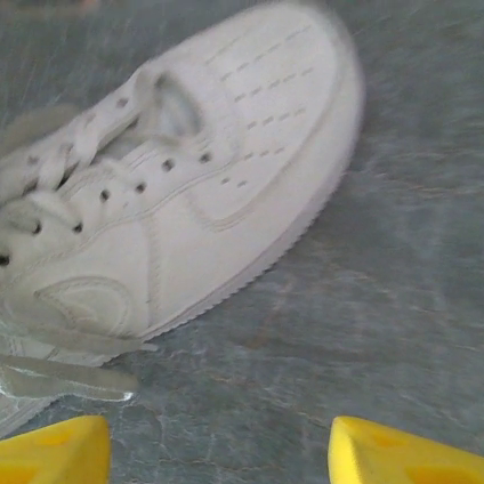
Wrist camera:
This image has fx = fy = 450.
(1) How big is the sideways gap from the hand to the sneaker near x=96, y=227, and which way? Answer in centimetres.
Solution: Should be 4.3 cm left.
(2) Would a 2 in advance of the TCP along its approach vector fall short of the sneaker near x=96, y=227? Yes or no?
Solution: yes
